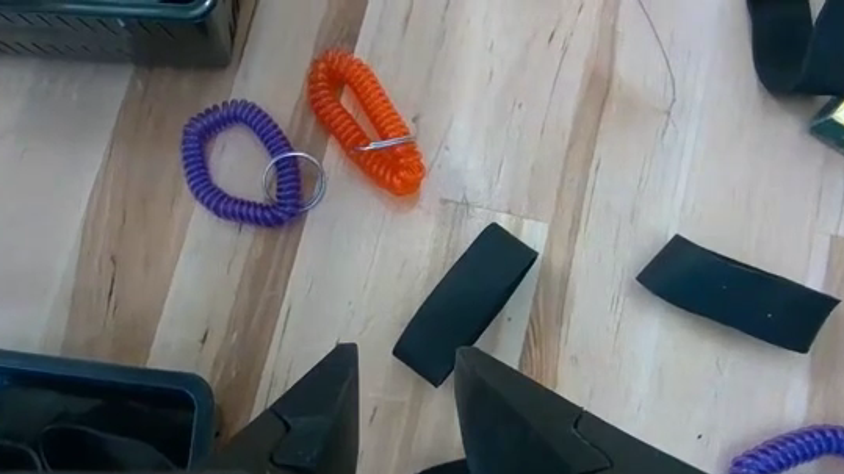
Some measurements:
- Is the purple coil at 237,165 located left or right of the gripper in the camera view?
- Left.
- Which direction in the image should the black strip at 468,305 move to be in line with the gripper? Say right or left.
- Left.
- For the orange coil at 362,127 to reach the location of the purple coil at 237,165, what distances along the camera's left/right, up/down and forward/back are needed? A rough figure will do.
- Left: 49mm / down: 14mm / forward: 3mm.
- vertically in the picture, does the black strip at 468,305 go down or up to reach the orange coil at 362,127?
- Up.
